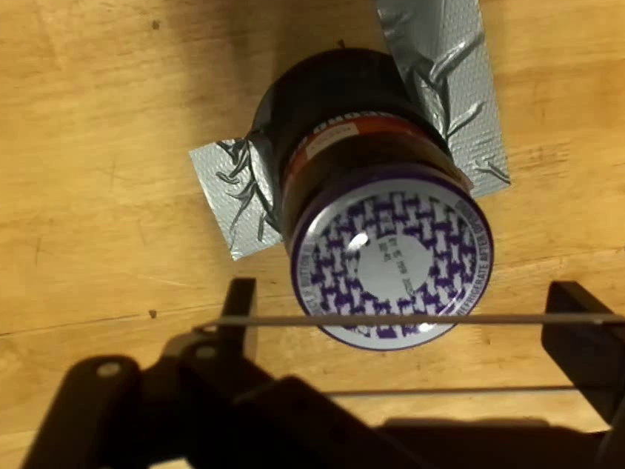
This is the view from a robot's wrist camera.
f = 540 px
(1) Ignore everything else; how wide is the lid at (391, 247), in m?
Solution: approx. 0.058 m
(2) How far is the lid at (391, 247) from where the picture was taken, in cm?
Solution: approx. 16.0 cm
